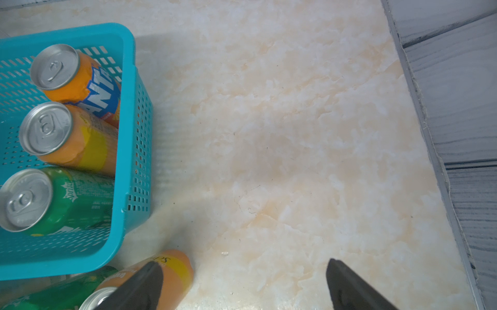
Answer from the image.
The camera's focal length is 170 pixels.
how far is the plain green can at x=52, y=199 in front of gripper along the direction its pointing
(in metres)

0.065 metres

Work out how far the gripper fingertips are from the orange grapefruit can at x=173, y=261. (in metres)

0.160 metres

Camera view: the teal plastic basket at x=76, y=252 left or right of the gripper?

left

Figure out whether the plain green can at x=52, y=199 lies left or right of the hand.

left

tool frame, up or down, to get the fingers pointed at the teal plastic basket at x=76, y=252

down

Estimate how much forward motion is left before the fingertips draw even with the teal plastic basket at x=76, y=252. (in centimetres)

5.4 centimetres

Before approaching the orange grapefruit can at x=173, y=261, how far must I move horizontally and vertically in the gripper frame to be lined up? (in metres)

left by 0.089 metres, down by 0.107 metres

